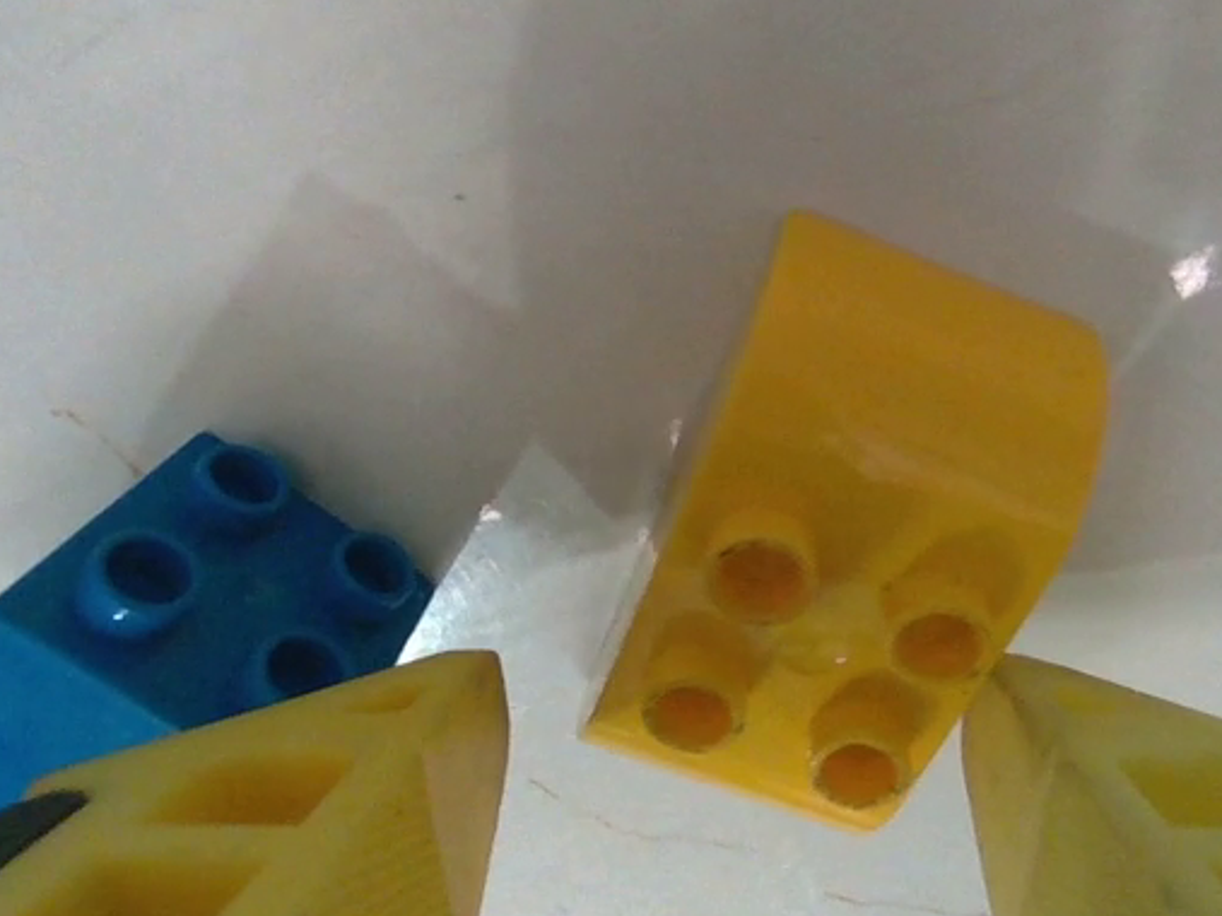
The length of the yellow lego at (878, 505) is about 0.054 m.
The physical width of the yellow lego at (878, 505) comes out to 0.031 m.
